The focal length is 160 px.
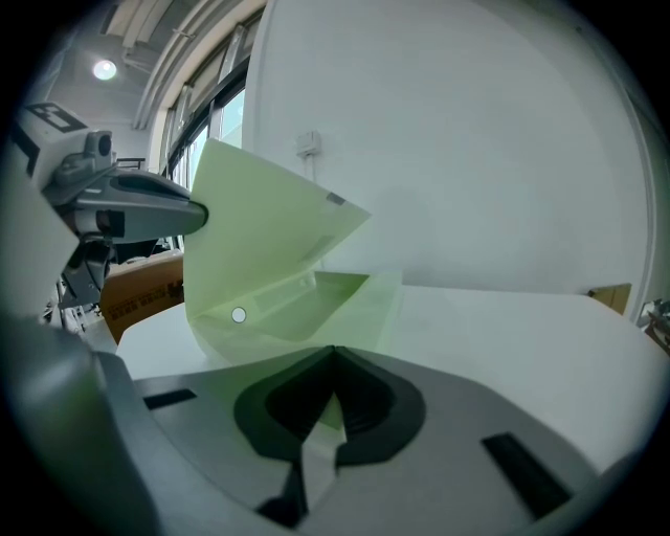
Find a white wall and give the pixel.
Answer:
(472, 137)

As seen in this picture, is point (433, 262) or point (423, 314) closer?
point (423, 314)

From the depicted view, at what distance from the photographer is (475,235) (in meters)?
0.344

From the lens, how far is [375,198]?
17.24 inches

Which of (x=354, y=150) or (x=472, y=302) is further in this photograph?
(x=354, y=150)

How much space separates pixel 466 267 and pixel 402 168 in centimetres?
33.3

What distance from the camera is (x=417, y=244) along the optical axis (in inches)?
16.49

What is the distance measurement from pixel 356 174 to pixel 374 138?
12.4cm

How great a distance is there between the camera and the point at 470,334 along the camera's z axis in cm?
18.5

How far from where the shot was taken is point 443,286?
0.410 metres

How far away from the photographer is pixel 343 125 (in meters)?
0.411

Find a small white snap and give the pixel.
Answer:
(240, 315)

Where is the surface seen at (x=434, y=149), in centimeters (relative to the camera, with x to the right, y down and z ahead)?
(26.7, -32.6, 33.3)

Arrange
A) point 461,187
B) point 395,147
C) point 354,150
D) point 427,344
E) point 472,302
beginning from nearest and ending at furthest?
1. point 427,344
2. point 472,302
3. point 461,187
4. point 395,147
5. point 354,150

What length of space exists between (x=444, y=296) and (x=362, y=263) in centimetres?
26.1

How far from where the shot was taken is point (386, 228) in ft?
1.459

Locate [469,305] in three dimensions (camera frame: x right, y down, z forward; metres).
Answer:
(0.259, 0.074, 0.253)

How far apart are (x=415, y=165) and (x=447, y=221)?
0.178 metres

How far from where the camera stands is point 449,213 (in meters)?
0.362
